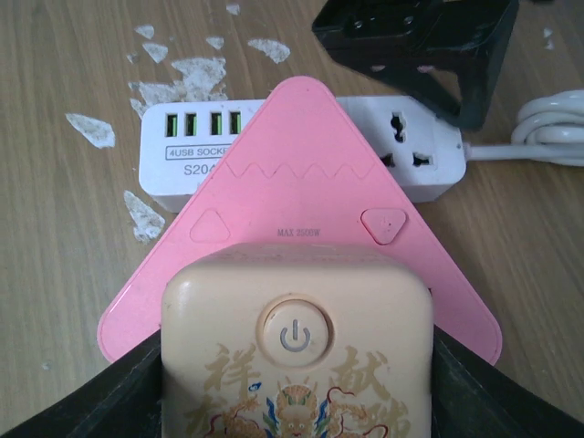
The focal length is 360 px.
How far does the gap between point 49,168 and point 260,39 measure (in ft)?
0.493

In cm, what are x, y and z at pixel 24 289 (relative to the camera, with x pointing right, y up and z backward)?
(-14.7, -3.8, -19.3)

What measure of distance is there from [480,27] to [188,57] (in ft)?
0.578

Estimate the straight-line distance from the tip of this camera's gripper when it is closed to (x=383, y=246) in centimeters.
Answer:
5.2

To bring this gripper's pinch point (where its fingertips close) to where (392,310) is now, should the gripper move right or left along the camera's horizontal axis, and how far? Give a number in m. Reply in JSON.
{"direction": "right", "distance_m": 0.020}

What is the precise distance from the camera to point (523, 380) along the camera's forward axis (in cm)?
18.0

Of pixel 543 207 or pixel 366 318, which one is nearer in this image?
pixel 366 318

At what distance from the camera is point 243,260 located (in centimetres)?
8.0

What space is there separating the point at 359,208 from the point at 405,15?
0.218 ft

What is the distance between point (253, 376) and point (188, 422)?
1.6 centimetres

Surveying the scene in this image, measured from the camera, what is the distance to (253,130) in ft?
0.429

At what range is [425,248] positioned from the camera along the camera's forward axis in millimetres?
130

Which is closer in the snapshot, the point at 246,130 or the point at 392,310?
the point at 392,310

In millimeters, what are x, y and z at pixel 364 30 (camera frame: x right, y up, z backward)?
(25, 67, -124)

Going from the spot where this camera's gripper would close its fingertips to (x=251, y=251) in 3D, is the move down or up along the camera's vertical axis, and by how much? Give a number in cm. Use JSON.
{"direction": "up", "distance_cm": 2.5}

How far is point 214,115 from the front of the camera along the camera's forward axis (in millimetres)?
182

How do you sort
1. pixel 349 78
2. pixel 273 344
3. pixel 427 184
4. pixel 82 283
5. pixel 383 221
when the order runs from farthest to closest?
pixel 349 78 → pixel 82 283 → pixel 427 184 → pixel 383 221 → pixel 273 344

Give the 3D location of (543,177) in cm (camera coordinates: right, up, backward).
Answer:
(14.4, 2.5, -20.3)

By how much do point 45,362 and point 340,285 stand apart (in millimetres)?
189

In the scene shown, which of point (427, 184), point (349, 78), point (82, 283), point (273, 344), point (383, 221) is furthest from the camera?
point (349, 78)

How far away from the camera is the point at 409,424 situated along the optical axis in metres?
0.071

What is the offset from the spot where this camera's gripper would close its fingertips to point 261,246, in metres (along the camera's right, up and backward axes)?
(-0.010, 0.025, -0.016)

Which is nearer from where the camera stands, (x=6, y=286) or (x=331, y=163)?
(x=331, y=163)

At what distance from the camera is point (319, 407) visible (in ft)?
0.230

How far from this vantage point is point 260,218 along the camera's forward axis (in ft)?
0.426

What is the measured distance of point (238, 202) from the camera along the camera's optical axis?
13.0 cm

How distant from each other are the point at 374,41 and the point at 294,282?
0.093 m
